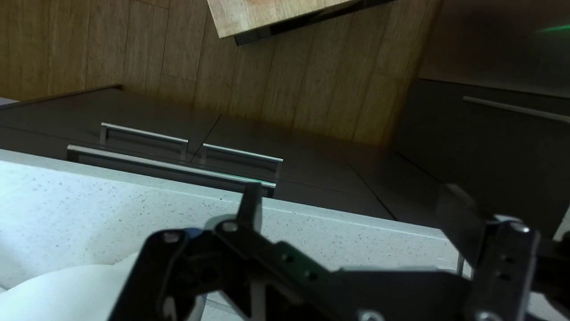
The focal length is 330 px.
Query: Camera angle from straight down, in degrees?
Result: ~16 degrees
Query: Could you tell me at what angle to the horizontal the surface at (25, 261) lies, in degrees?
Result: ~0 degrees
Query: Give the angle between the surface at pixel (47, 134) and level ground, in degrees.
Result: ~88 degrees
